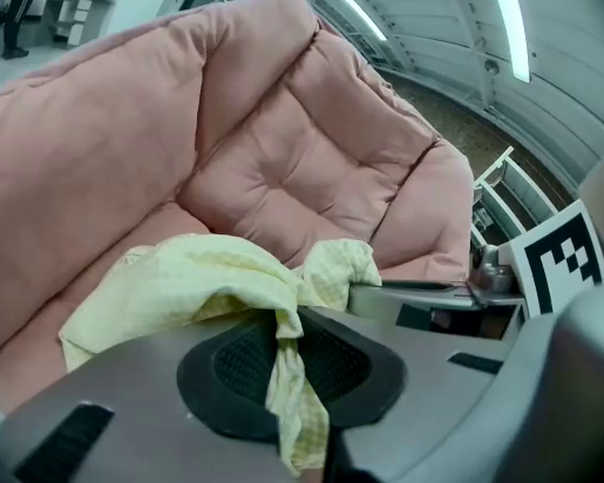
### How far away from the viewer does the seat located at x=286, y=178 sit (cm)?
30.5

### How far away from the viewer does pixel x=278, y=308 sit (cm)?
9.8

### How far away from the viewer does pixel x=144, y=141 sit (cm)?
12.0

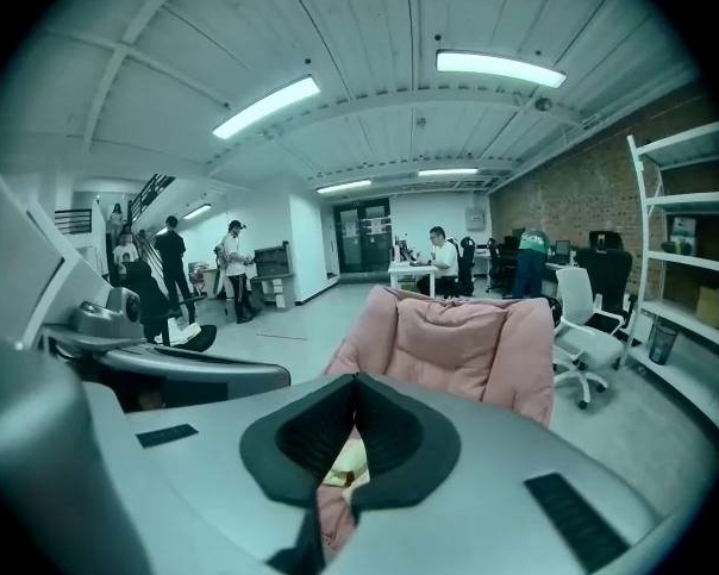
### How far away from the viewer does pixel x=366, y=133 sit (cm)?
232.2

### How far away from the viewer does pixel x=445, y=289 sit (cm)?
231.6

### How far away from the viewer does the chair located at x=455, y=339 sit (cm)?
51.3

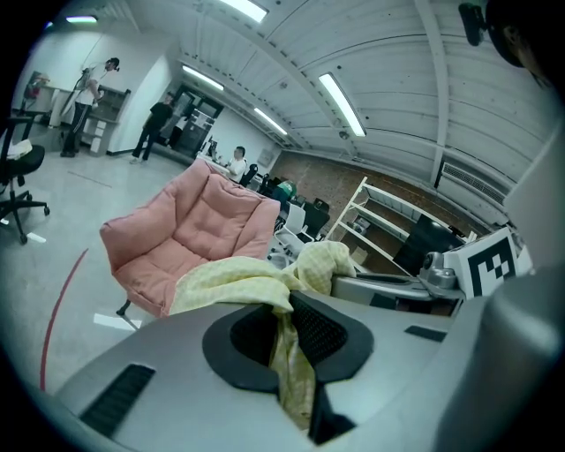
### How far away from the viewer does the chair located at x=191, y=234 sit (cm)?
66.2

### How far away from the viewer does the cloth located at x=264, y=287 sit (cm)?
9.3

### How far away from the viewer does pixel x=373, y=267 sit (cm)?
215.4

